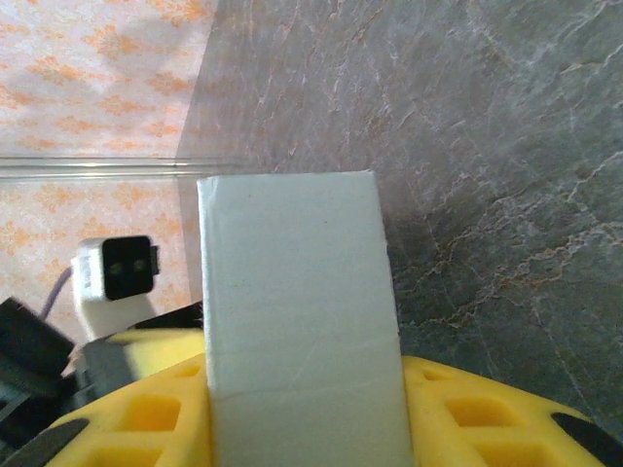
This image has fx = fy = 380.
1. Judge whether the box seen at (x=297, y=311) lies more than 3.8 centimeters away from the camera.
yes
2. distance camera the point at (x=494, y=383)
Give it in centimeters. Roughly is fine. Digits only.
7
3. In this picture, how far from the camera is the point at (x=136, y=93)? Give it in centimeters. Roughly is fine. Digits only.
51
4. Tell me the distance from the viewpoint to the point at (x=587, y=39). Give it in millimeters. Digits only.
87
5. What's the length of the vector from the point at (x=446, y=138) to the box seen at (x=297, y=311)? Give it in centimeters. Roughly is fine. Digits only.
8
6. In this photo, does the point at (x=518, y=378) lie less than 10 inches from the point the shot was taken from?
yes
